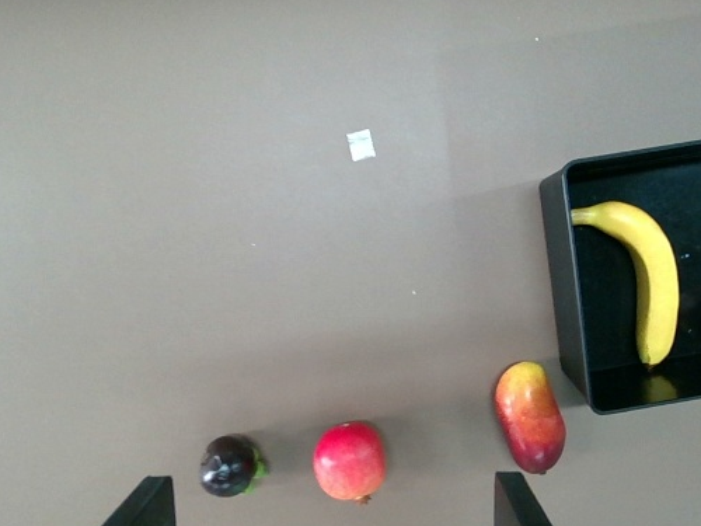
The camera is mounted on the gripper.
Q1. What is the two-direction offset between the gripper axis and the glossy black box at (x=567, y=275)? Tell me briefly.
A1. Move the gripper 0.198m to the right and 0.036m up.

Q2. Tell me if the dark mangosteen is further right than the fingers. Write 1 for yes and 0 for no.
A2. 0

Q3. to reach the red-yellow mango do the jaws go right? Write 1 for yes and 0 for no.
A3. 1

Q4. How much reach is still needed along the approach axis to get level with the red pomegranate? Tell me briefly.
A4. Around 0.376m to go.

Q5. How far in front of the end effector tip, along its axis, is the dark mangosteen? Tell me briefly.
A5. Something like 0.384m.

Q6. What forward distance along the tool axis separates the fingertips from the glossy black box? Tell me briefly.
A6. That'd be 0.365m.

